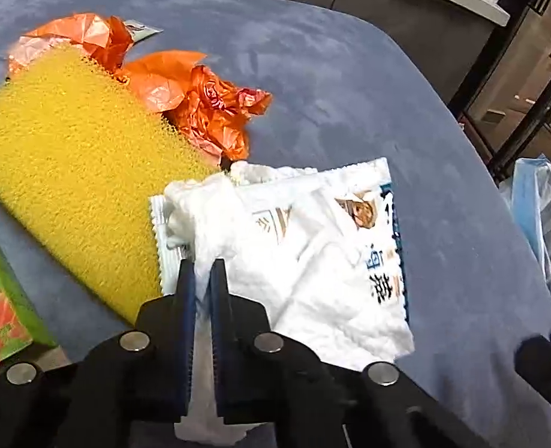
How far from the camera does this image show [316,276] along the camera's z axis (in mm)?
142

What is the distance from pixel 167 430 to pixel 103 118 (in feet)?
0.43

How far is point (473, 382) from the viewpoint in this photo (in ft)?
0.59

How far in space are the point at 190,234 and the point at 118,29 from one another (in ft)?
0.44

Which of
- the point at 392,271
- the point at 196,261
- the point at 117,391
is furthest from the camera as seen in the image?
the point at 392,271

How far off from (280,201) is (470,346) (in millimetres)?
152

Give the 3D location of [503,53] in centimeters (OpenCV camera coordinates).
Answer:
(69.5, -44.9, 84.5)

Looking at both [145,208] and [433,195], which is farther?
[433,195]

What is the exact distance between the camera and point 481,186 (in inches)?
11.38

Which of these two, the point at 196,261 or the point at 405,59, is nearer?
the point at 196,261

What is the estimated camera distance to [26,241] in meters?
0.15

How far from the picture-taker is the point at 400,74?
357 mm

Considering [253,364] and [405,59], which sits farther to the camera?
[405,59]

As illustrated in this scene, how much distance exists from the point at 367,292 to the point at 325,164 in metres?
0.11

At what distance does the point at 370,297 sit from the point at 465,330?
0.10 metres

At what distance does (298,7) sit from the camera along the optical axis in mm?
382

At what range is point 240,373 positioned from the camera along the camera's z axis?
78 mm

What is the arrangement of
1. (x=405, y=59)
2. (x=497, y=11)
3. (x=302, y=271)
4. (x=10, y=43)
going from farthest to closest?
(x=497, y=11), (x=405, y=59), (x=10, y=43), (x=302, y=271)

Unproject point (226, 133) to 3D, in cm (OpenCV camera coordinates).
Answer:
(-2.6, -4.8, 19.1)

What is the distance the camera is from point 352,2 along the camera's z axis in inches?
24.87

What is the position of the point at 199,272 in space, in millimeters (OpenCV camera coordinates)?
(-25, 16, 120)

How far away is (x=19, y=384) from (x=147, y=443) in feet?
0.27

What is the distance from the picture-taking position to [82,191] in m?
0.13
